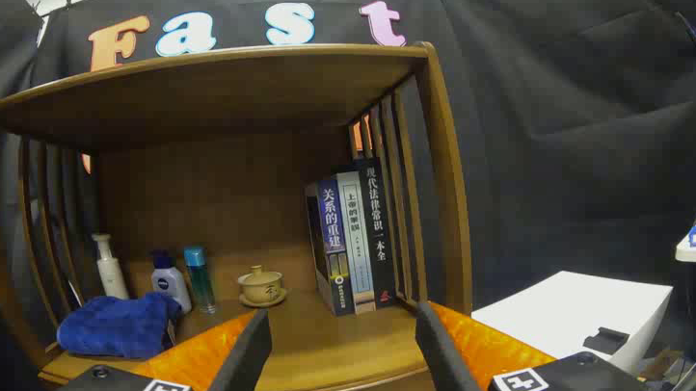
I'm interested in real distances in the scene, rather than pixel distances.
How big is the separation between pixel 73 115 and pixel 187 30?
1.040 meters

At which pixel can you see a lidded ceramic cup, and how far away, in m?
(261, 286), 0.547 m

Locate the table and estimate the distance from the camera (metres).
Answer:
(312, 351), 0.383 metres

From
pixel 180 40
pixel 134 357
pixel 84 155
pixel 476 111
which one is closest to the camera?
pixel 134 357

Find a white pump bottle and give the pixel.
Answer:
(109, 267)

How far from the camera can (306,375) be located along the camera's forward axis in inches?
12.56

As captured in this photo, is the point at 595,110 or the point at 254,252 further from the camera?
the point at 595,110

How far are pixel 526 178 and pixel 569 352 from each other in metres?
0.920

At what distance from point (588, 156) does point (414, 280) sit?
0.946m

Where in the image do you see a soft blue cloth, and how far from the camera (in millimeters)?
[117, 326], 320 millimeters

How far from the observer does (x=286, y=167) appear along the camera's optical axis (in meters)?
0.659

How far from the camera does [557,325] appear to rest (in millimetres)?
518

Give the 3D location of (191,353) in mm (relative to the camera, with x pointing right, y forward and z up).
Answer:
(-59, 95, -70)

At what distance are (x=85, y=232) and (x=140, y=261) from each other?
15.2 cm

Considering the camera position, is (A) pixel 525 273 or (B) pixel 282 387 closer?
(B) pixel 282 387

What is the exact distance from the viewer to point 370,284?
501 millimetres

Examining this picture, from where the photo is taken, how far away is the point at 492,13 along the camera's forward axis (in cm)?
116.6

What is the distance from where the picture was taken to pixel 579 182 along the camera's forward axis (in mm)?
941

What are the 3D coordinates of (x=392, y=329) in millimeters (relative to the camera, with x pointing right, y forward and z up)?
(67, 424, -227)

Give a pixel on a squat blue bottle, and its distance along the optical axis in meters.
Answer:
[169, 280], 0.505 meters

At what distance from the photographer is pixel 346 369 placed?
1.077 ft

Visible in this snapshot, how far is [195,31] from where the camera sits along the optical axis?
103.7 cm
